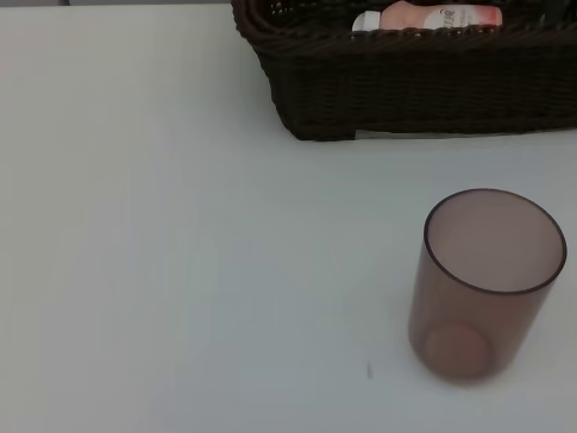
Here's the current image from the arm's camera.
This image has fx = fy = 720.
> Set the gripper width for the mauve cup at (495,249): how wide is it?
about 0.064 m
> how long the mauve cup at (495,249) in real life
about 0.103 m
